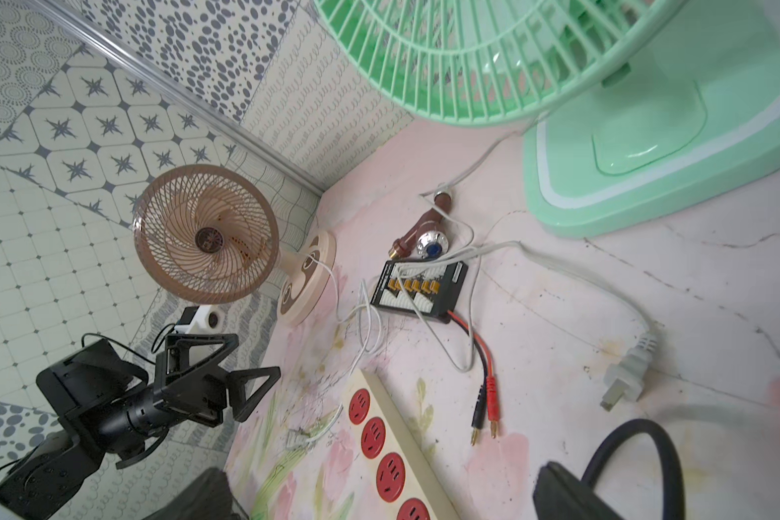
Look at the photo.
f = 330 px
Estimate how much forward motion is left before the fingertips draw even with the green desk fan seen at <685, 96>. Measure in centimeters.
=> 20.4 cm
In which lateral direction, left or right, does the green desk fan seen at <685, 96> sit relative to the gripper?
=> right
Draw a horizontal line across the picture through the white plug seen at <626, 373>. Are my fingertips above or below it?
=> below
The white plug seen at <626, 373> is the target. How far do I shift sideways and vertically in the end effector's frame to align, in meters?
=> right 0.144 m and down 0.039 m
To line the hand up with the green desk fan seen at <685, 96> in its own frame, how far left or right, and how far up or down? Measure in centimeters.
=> right 21.3 cm and up 9.8 cm
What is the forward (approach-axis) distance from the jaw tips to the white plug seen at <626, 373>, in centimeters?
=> 9.3 cm
